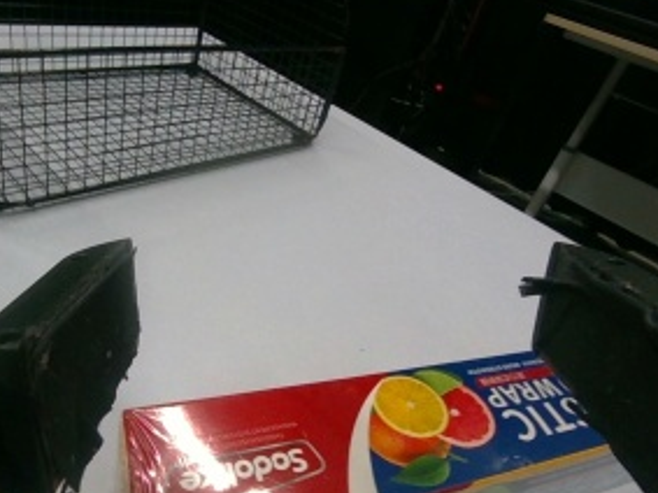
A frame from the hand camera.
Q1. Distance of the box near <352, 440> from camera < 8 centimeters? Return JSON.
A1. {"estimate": false}

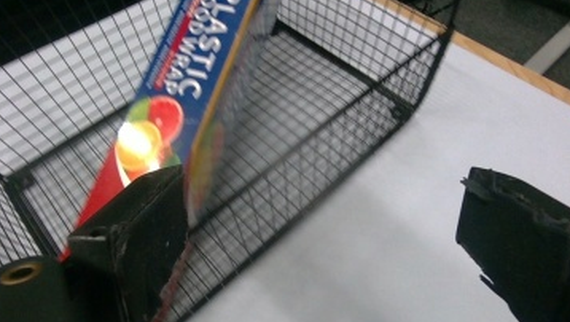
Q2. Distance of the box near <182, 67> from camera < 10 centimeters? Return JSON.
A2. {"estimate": false}

